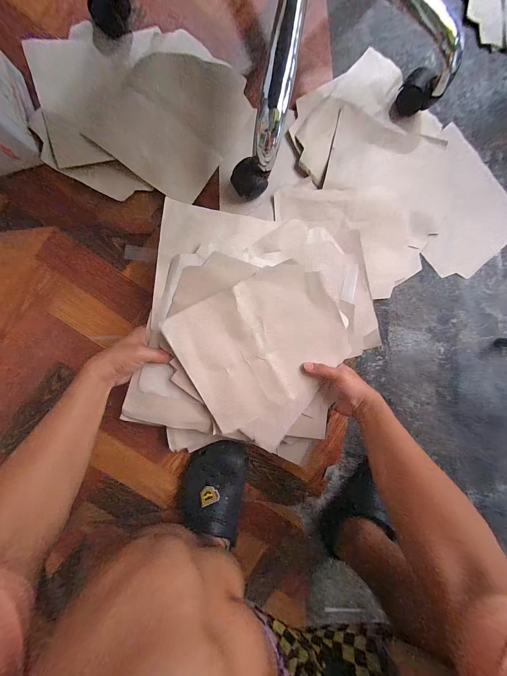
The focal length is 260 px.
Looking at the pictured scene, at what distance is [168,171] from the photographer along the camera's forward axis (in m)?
0.474

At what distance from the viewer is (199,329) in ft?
1.301

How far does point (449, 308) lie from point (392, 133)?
37.2 cm

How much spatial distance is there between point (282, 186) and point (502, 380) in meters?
0.647

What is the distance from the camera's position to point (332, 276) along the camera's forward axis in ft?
1.539

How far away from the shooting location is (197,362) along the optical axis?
40.4 centimetres

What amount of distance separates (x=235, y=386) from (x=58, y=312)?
1.236 ft

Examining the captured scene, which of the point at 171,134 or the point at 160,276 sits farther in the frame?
the point at 171,134

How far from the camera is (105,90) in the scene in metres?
0.457

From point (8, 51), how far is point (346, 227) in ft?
2.228

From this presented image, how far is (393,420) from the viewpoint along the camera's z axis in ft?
1.254

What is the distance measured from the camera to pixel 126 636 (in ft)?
0.482

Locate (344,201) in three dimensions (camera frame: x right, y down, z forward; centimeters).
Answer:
(17.4, -26.0, 49.6)

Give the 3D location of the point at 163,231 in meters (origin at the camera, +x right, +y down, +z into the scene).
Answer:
(-0.145, -0.173, 0.421)

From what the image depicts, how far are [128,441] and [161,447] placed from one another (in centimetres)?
7.7

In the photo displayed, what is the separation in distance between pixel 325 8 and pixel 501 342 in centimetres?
76.4

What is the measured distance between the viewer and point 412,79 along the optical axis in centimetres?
47.9

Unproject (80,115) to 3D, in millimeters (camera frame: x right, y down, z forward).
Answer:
(-299, -386, 450)

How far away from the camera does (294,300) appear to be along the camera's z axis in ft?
1.371

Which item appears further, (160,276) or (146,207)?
(146,207)

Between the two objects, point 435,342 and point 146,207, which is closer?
point 146,207
